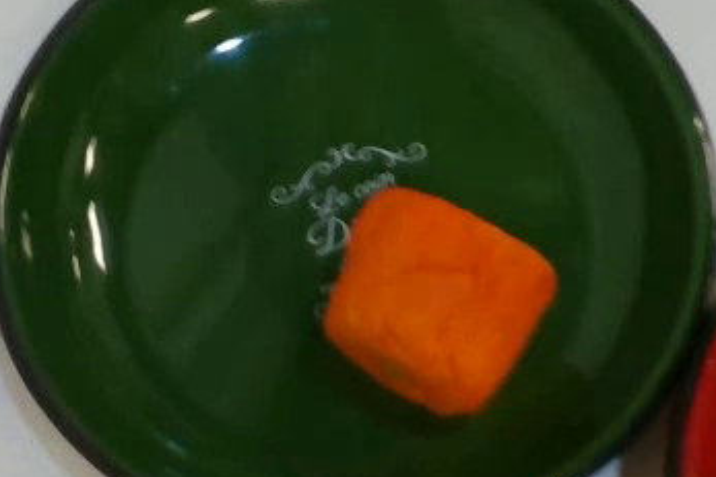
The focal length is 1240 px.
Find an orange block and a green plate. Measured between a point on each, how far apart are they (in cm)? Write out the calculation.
Orange block: pixel (440, 298), depth ~ 34.3 cm
Green plate: pixel (302, 52), depth ~ 42.4 cm
Difference across the image ~ 9.7 cm
Depth difference = 42.4 - 34.3 = 8.1 cm
Straight-line distance = sqrt(difference across the image**2 + depth difference**2) = sqrt(9.7**2 + 8.1**2) = 12.6 cm
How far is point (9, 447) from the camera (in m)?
0.384
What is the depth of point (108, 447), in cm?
35.5
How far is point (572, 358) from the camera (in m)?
0.385
